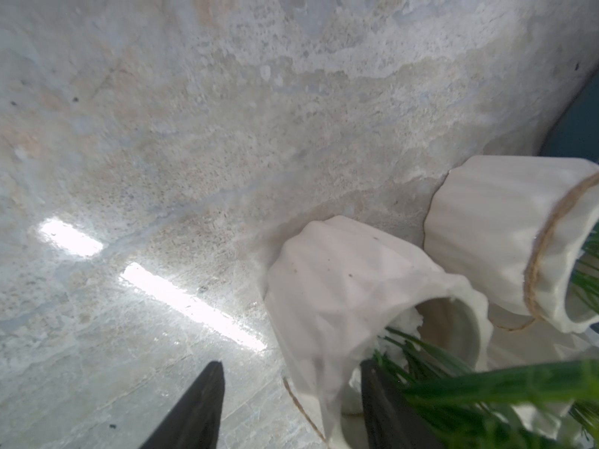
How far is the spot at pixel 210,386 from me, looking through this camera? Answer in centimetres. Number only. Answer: 7.8
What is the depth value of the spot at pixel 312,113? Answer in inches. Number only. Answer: 5.4
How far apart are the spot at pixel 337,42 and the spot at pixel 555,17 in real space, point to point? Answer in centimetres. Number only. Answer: 17.4
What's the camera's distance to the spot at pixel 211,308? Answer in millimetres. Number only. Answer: 145
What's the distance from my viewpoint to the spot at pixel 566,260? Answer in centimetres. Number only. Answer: 12.0
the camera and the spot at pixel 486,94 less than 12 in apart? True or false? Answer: True.
